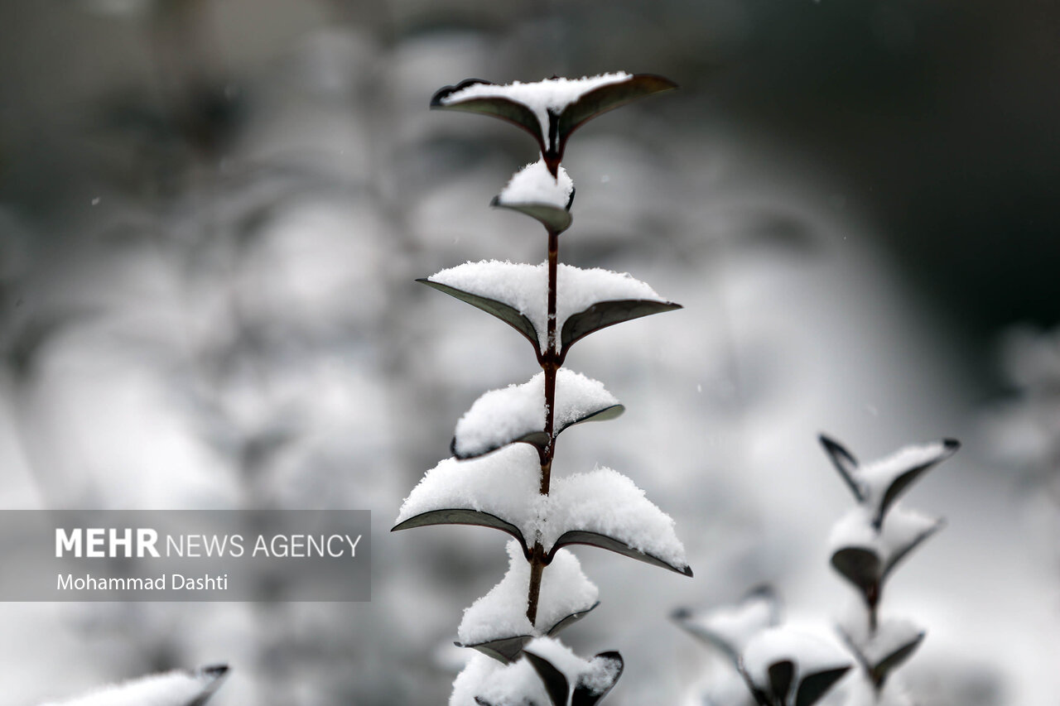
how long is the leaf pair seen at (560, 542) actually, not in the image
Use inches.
2.0 in.

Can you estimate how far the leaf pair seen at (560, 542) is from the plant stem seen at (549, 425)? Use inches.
0.8 in.

